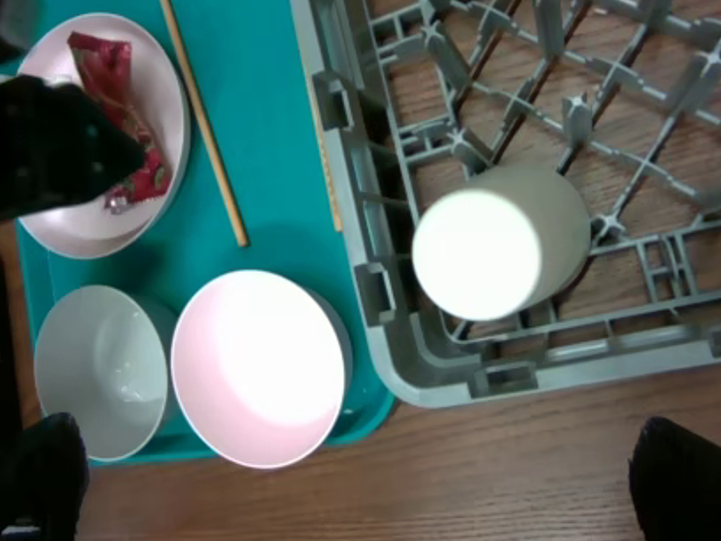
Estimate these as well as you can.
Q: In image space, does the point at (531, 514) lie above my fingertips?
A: No.
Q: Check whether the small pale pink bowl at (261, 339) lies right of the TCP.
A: No.
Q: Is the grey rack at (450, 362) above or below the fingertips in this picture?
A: Above.
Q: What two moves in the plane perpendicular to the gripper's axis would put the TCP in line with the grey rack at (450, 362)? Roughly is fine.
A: 5 cm right; 11 cm down.
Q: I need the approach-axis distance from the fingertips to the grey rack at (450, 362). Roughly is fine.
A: 17 cm.
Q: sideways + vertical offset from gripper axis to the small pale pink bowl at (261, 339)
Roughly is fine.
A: 7 cm left; 15 cm down.
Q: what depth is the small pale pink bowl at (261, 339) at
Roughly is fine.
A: 38 cm.
